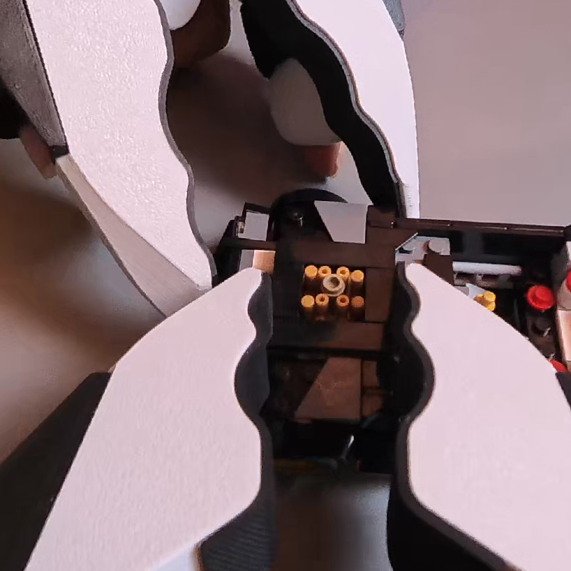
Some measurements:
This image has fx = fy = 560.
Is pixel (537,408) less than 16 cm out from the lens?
Yes.

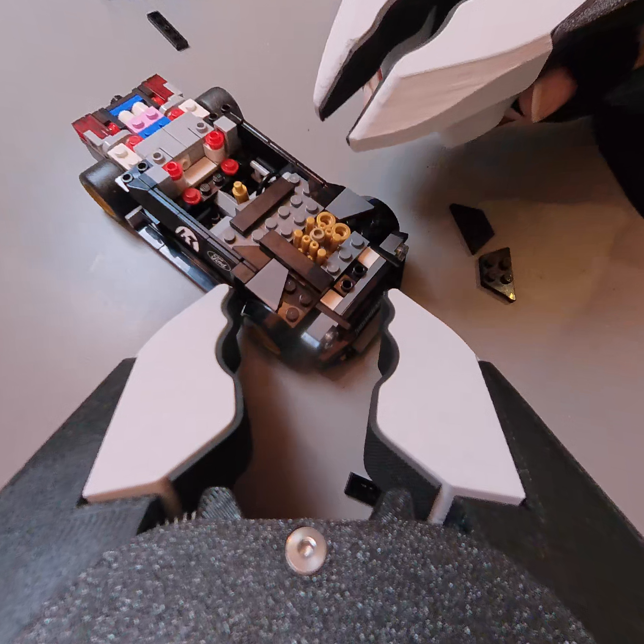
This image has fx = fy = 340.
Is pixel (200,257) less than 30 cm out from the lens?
Yes.

